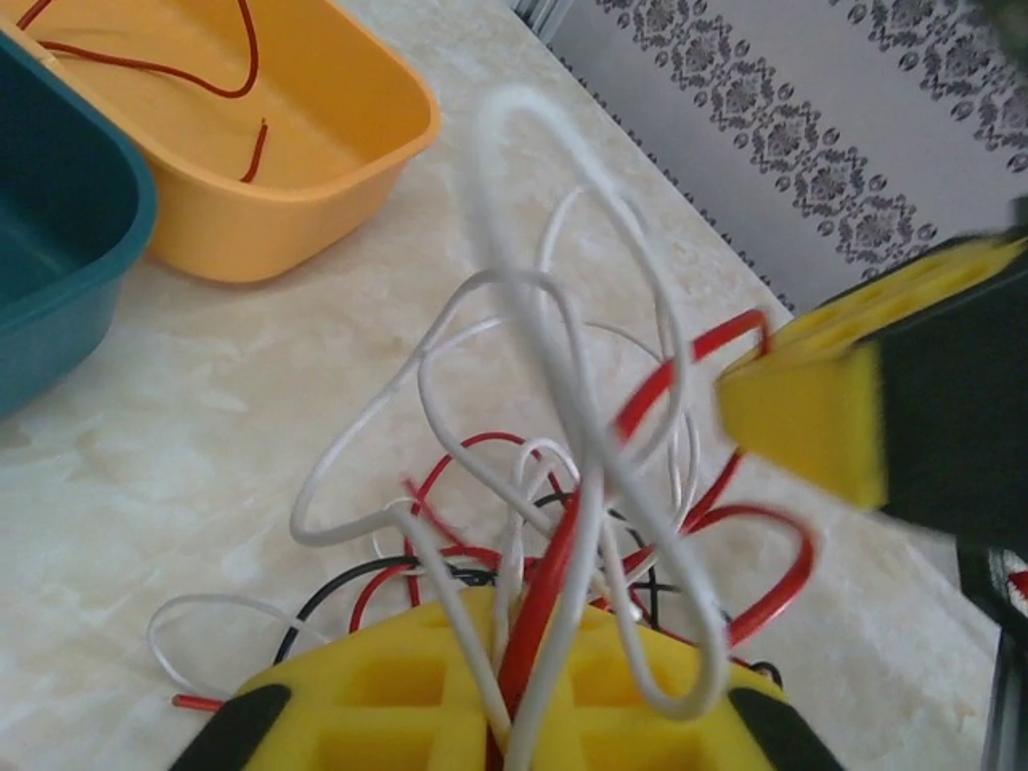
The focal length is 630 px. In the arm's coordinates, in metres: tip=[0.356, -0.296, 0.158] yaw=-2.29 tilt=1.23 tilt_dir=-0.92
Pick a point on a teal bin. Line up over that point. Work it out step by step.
Teal bin: at (76, 183)
Spot straight below the gripper: below the image
Offset right in the image ≈ -0.122 m
Offset up in the image ≈ 0.160 m
Image right, in the arm's axes = (cos(yaw), sin(yaw)) = (cos(-2.29), sin(-2.29)) = (-0.659, -0.752)
Image up, in the arm's axes = (-sin(yaw), cos(yaw)) = (0.752, -0.659)
Move = offset right × image right + offset up × image up = -0.122 × (-0.659, -0.752) + 0.160 × (0.752, -0.659) = (0.201, -0.014) m
New position = tip + move = (0.356, -0.296) + (0.201, -0.014) = (0.557, -0.310) m
Distance to move = √(0.201² + (-0.014)²) = 0.201 m
Lined up before moving (within 0.02 m)? 0.201 ≥ 0.02, so no
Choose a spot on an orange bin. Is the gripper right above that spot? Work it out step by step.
Orange bin: at (347, 113)
Spot straight below the gripper: below the image
Offset right in the image ≈ -0.047 m
Offset up in the image ≈ 0.307 m
Image right, in the arm's axes = (cos(yaw), sin(yaw)) = (cos(-2.29), sin(-2.29)) = (-0.659, -0.752)
Image up, in the arm's axes = (-sin(yaw), cos(yaw)) = (0.752, -0.659)
Move = offset right × image right + offset up × image up = -0.047 × (-0.659, -0.752) + 0.307 × (0.752, -0.659) = (0.262, -0.167) m
New position = tip + move = (0.356, -0.296) + (0.262, -0.167) = (0.618, -0.463) m
Distance to move = √(0.262² + (-0.167)²) = 0.311 m
Lined up (within 0.02 m)? 0.311 ≥ 0.02, so no
